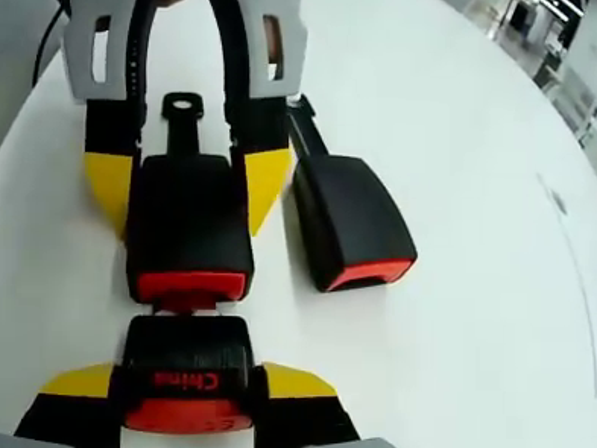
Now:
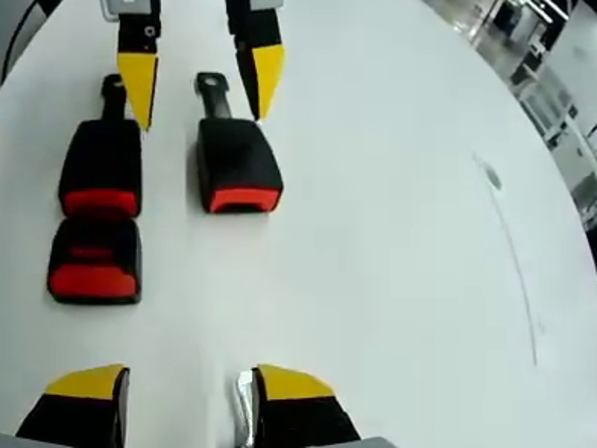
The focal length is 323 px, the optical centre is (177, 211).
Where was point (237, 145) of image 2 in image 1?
[356, 196]
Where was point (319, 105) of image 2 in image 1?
[408, 134]
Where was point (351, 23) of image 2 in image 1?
[405, 35]
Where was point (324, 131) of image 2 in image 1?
[419, 166]
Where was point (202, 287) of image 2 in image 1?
hidden
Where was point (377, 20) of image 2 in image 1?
[425, 31]
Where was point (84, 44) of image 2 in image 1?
hidden
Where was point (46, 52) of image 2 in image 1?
hidden
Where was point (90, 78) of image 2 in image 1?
hidden
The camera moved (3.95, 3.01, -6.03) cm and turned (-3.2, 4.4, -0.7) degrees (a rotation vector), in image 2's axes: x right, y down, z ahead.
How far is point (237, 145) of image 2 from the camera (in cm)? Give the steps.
Match in image 1: (356, 196)
Lens distortion: too large to triangulate
Estimated depth ≈ 21.3 cm
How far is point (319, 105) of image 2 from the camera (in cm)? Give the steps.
Match in image 1: (408, 134)
Lens distortion: too large to triangulate
Estimated depth ≈ 29.4 cm
